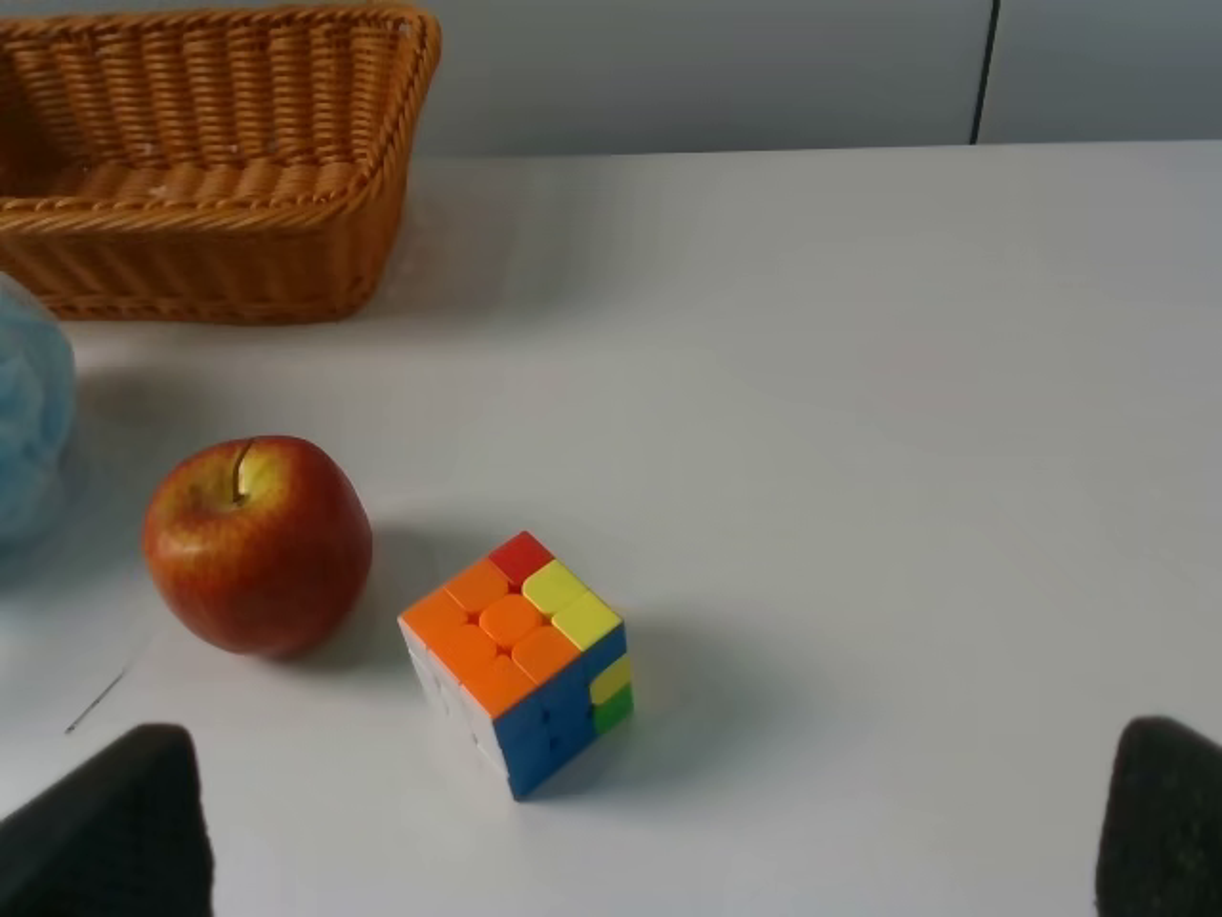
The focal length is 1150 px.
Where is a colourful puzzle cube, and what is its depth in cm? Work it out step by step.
Location: (520, 654)
Edges: (458, 575), (588, 742)
Span in pixels = √((588 − 458)² + (742 − 575)²) = 212 px
Real span ≈ 7.4 cm
Distance = focal length × real span ÷ span in pixels = 1150 × 7.4 ÷ 212 = 40.1 cm
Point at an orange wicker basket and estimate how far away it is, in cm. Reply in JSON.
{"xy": [205, 163], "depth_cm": 66.9}
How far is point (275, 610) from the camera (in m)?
0.405
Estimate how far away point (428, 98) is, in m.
0.706
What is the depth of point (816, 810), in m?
0.384
